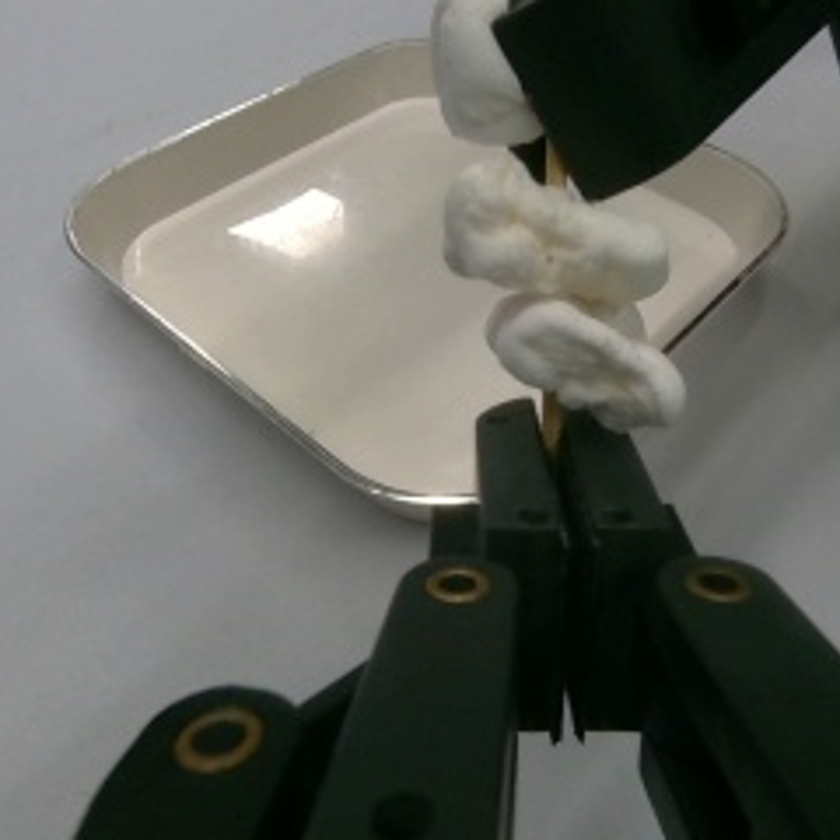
What is the maximum extent of the white marshmallow at column 610, row 376? Use a full sentence.
Answer:
A ruler laid along the white marshmallow at column 610, row 376 would read about 2.5 cm.
What's nearer the camera in this picture, the white marshmallow at column 610, row 376 or the tray at column 257, row 229? Use a full sentence.
Answer:
When the white marshmallow at column 610, row 376 and the tray at column 257, row 229 are compared by distance to the camera, the closer is the white marshmallow.
